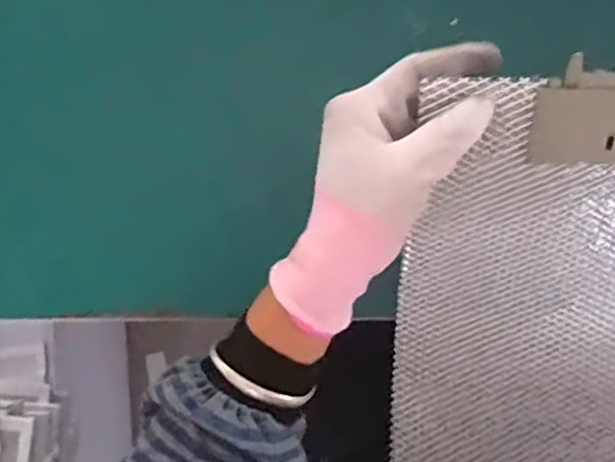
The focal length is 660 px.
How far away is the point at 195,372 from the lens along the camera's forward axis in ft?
1.13

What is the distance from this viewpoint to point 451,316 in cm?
39.6

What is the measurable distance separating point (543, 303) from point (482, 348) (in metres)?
0.05

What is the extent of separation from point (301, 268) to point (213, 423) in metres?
0.08

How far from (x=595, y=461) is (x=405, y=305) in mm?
159

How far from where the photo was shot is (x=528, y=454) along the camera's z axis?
41.3 cm

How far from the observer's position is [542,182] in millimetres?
337

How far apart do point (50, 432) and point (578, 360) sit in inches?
24.20

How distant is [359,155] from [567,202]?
0.12m

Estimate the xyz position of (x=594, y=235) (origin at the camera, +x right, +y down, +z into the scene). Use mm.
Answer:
(164, 2, 364)

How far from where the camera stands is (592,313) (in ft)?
1.29

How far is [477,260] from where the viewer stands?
0.37 m

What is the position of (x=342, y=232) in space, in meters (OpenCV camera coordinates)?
(0.017, 0.000, 0.311)

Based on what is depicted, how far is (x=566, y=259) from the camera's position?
37.5 centimetres

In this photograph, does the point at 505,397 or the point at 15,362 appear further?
the point at 15,362

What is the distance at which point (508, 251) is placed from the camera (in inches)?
14.59

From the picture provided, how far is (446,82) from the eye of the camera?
0.993ft

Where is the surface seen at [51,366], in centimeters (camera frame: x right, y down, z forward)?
(-31.9, 16.8, 86.9)
